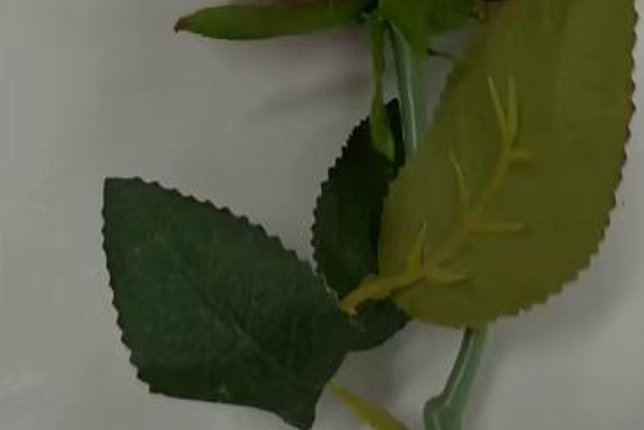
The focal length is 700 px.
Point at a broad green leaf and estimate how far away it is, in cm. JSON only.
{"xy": [188, 297], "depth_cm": 10.8}
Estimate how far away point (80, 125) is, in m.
0.146
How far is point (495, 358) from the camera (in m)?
0.151
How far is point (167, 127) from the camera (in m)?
0.149
